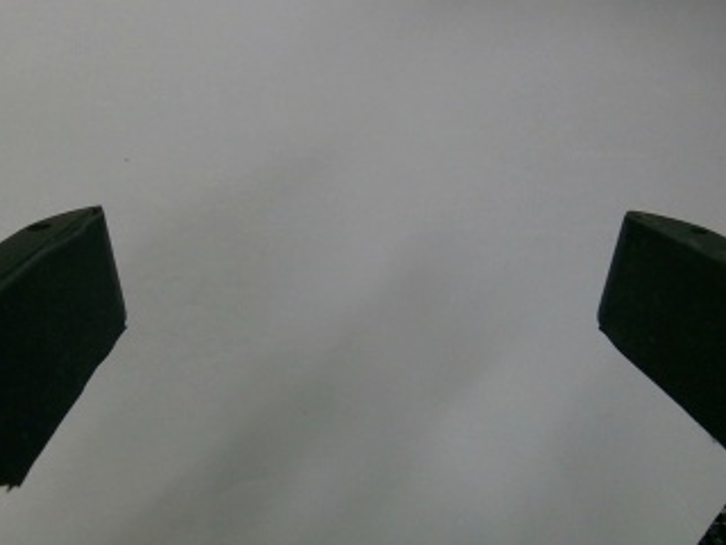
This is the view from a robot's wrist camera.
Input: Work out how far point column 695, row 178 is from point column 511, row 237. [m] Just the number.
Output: 0.085
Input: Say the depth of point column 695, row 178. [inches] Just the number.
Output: 8.2
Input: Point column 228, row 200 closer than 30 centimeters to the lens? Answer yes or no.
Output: yes
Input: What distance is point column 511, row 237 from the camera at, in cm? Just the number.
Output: 18.9
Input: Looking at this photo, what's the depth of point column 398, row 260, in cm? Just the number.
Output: 18.1
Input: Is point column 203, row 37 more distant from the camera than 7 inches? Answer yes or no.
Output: yes
